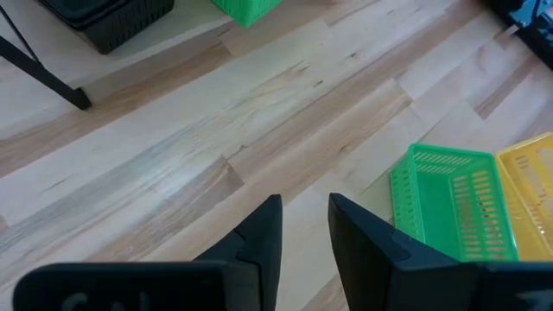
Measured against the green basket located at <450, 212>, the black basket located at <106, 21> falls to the left in the image.
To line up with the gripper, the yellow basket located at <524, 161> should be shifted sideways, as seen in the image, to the left.
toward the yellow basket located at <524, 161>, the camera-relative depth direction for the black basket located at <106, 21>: farther
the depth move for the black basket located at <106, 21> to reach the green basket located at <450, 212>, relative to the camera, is farther
